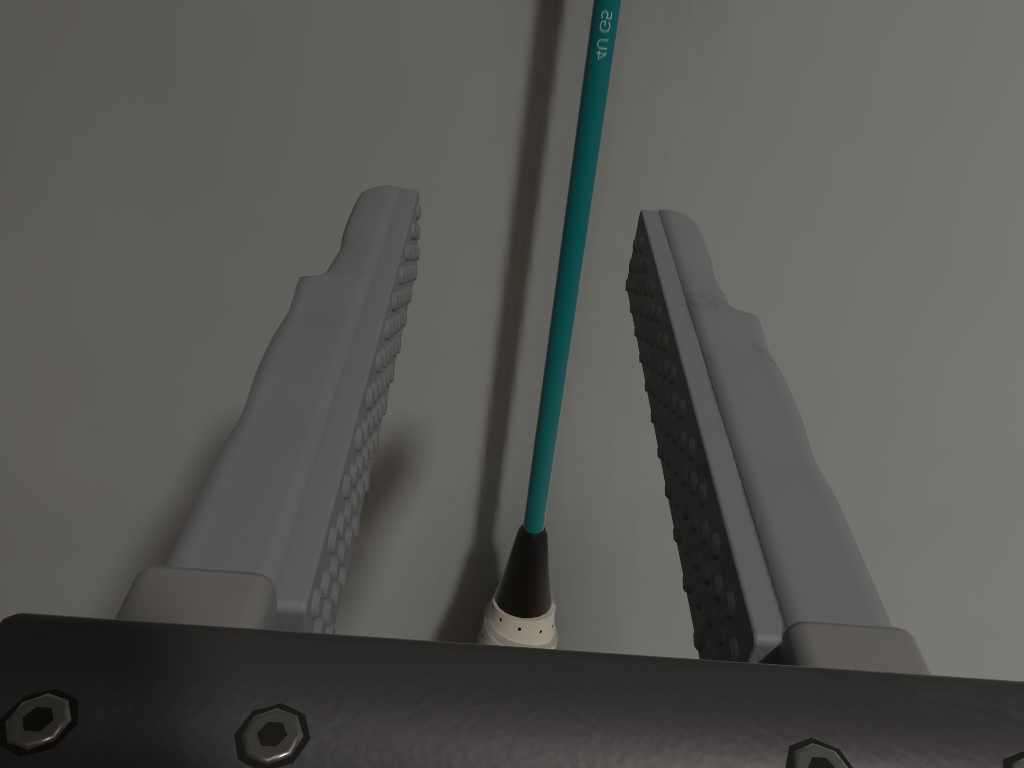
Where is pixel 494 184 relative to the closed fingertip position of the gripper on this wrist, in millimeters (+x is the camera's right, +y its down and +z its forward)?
(-8, -35, 106)

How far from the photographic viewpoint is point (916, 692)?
6.4cm

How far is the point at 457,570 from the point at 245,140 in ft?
0.59

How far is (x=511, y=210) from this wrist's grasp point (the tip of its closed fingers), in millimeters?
113

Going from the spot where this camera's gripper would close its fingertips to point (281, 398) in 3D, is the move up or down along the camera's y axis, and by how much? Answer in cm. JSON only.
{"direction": "down", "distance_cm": 3.0}

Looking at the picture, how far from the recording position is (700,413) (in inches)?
4.28

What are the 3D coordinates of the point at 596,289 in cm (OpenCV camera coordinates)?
(2.8, -3.2, 28.6)

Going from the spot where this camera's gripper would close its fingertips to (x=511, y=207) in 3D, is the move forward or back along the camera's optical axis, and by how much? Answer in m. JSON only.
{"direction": "forward", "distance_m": 0.109}

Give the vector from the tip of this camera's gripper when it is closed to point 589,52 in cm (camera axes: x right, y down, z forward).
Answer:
(1.8, -5.9, 5.9)

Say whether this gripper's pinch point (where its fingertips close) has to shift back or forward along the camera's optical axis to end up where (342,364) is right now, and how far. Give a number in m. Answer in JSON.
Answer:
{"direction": "back", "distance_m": 0.056}

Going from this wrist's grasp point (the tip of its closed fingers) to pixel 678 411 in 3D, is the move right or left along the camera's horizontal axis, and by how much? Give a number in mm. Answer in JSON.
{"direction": "right", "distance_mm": 20}

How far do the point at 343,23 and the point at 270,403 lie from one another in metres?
0.19

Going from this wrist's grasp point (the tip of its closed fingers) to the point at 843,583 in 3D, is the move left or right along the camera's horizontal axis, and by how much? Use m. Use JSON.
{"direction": "right", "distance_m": 0.031}

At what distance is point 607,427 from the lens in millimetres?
311

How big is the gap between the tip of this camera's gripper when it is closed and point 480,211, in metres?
0.11

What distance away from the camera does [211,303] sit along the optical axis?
29.5 cm

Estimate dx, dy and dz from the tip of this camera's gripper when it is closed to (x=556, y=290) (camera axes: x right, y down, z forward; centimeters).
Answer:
(1.1, 0.0, 8.9)

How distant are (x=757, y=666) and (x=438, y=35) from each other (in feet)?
0.75

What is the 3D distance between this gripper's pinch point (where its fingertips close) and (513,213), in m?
0.11

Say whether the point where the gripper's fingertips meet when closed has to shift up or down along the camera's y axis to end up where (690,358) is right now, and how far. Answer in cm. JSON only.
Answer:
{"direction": "down", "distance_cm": 2.5}
